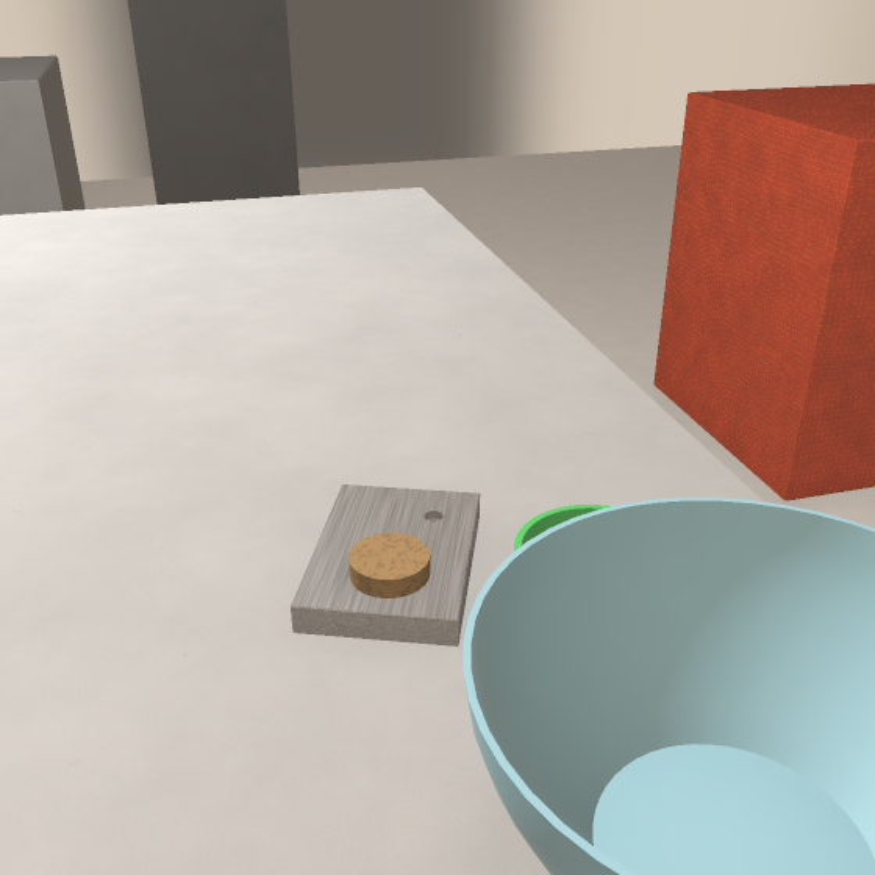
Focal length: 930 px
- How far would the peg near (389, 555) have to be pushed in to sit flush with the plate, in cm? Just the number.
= 0.8
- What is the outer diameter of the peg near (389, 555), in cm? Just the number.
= 2.9
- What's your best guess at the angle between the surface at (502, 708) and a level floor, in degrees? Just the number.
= 65
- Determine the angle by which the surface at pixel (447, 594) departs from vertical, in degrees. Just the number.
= 90
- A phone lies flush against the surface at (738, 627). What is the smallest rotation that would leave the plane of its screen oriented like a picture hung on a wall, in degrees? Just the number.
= 30
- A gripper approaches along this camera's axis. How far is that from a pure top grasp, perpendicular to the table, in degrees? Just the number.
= 62
